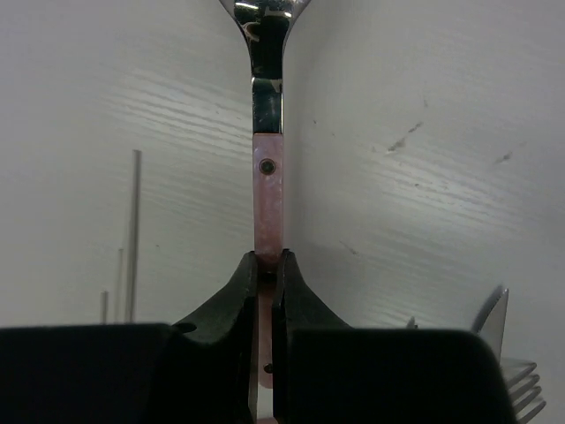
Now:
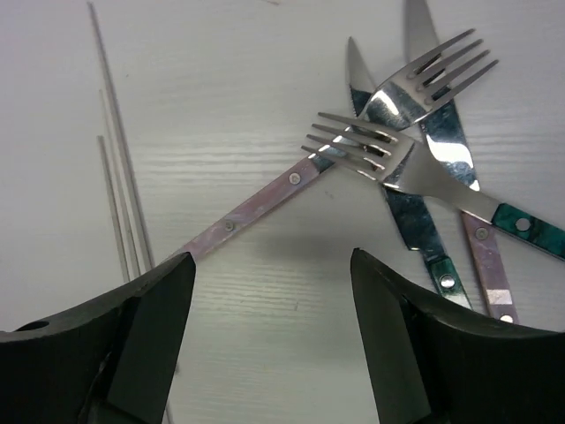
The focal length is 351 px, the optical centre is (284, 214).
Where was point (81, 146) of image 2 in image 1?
[79, 293]
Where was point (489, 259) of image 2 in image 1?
out of view
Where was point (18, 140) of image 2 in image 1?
[1, 254]
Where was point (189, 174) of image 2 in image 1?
hidden
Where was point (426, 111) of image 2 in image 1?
out of view
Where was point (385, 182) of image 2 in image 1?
out of view
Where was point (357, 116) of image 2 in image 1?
hidden
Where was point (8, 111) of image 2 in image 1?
out of view
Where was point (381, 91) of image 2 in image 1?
hidden
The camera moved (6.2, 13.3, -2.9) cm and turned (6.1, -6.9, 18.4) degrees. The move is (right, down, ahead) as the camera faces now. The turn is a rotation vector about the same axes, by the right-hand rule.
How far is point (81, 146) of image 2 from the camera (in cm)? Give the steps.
In image 1: (79, 293)
Lens distortion: small
With the camera's turn undone = (79, 293) rotated by (-6.1, 6.9, -18.4) degrees = (165, 381)
Disparity in y = 381 - 146 = 235 px
Pixels from centre = 381 - 214 = 167 px
Depth = (focal length * move down - pixels from centre * move ahead) / disparity = (351 * 13.3 - 167 * (-2.9)) / 235 = (4668.3 - (-484.3)) / 235 = 5152.6 / 235 = 21.9 cm
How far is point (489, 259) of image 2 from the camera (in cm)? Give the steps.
In image 1: out of view, so can't triangulate
Depth by eye: about 17.4 cm
